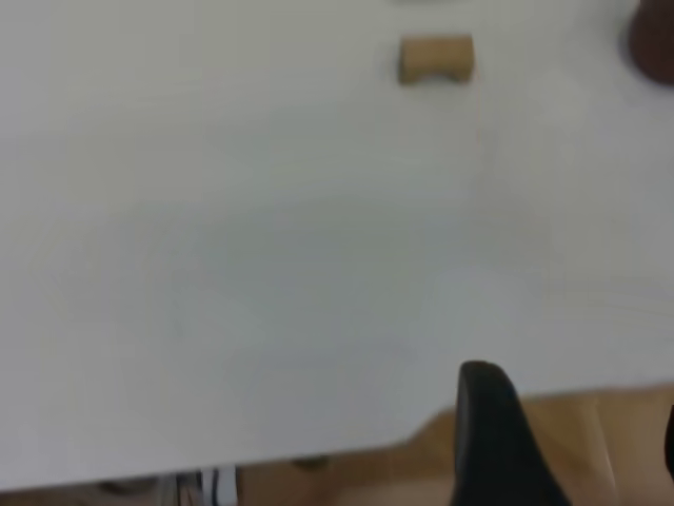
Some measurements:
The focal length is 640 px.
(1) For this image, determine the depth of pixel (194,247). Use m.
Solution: Roughly 0.537 m
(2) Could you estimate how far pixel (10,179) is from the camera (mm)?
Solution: Roughly 561 mm
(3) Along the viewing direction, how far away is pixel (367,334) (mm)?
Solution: Roughly 510 mm
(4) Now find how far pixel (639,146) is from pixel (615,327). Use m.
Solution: Roughly 0.166 m
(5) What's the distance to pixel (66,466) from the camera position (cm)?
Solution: Roughly 48.0 cm
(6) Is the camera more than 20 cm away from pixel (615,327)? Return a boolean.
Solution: True
